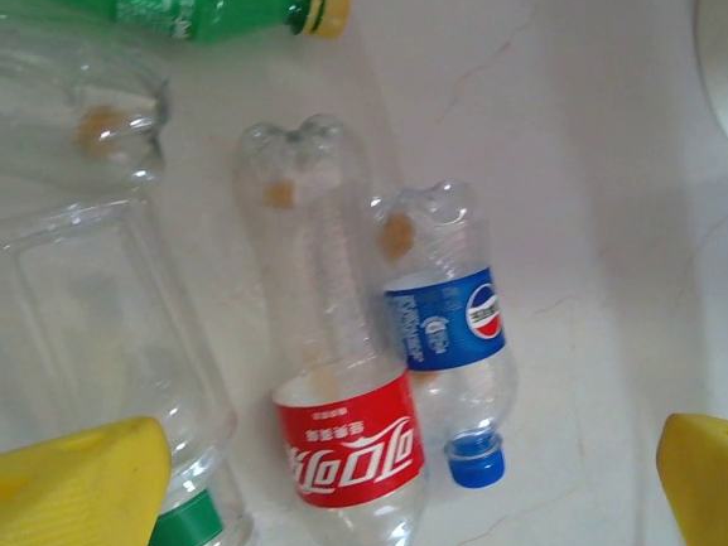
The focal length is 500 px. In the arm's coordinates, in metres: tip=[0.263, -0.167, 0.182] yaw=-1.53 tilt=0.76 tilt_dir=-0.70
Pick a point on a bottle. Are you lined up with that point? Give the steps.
Bottle: at (433, 231)
Going straight down, the gripper lands at: (225, 357)
Gap right in the picture ≈ 0.085 m
Gap up in the picture ≈ 0.059 m
Picture right, in the arm's axes = (cos(yaw), sin(yaw)) = (cos(-1.53), sin(-1.53)) = (0.041, -0.999)
Picture up, in the arm's axes = (-sin(yaw), cos(yaw)) = (0.999, 0.041)
Move = gap right × picture right + gap up × picture up = 0.085 × (0.041, -0.999) + 0.059 × (0.999, 0.041) = (0.062, -0.082) m
Target = tip + move = (0.263, -0.167) + (0.062, -0.082) = (0.325, -0.249) m
Distance to move = √(0.062² + (-0.082)²) = 0.103 m
Lined up (within 0.02 m)? 0.103 ≥ 0.02, so no
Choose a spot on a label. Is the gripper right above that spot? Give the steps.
Label: at (355, 449)
Going straight down, the gripper lands at: (225, 357)
Gap right in the picture ≈ 0.041 m
Gap up in the picture ≈ -0.036 m
Picture right, in the arm's axes = (cos(yaw), sin(yaw)) = (cos(-1.53), sin(-1.53)) = (0.041, -0.999)
Picture up, in the arm's axes = (-sin(yaw), cos(yaw)) = (0.999, 0.041)
Move = gap right × picture right + gap up × picture up = 0.041 × (0.041, -0.999) + (-0.036) × (0.999, 0.041) = (-0.034, -0.042) m
Target = tip + move = (0.263, -0.167) + (-0.034, -0.042) = (0.229, -0.209) m
Distance to move = √((-0.034)² + (-0.042)²) = 0.054 m
Lined up (within 0.02 m)? 0.054 ≥ 0.02, so no
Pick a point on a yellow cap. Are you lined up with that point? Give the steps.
Yellow cap: at (329, 10)
Going straight down, the gripper lands at: (225, 357)
Gap right in the picture ≈ 0.033 m
Gap up in the picture ≈ 0.156 m
Picture right, in the arm's axes = (cos(yaw), sin(yaw)) = (cos(-1.53), sin(-1.53)) = (0.041, -0.999)
Picture up, in the arm's axes = (-sin(yaw), cos(yaw)) = (0.999, 0.041)
Move = gap right × picture right + gap up × picture up = 0.033 × (0.041, -0.999) + 0.156 × (0.999, 0.041) = (0.157, -0.027) m
Target = tip + move = (0.263, -0.167) + (0.157, -0.027) = (0.420, -0.194) m
Distance to move = √(0.157² + (-0.027)²) = 0.159 m
Lined up (within 0.02 m)? 0.159 ≥ 0.02, so no
